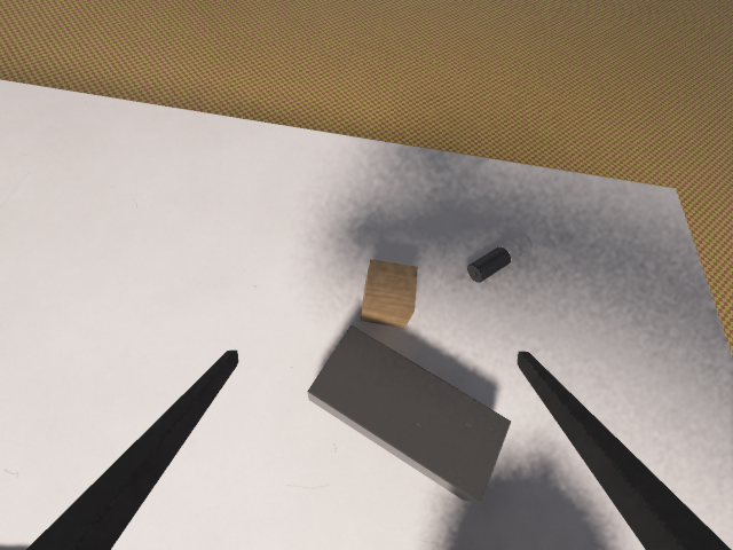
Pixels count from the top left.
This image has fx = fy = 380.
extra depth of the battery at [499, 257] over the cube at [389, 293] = 3.8 cm
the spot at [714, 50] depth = 182.2 cm
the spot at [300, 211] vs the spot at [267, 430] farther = the spot at [300, 211]
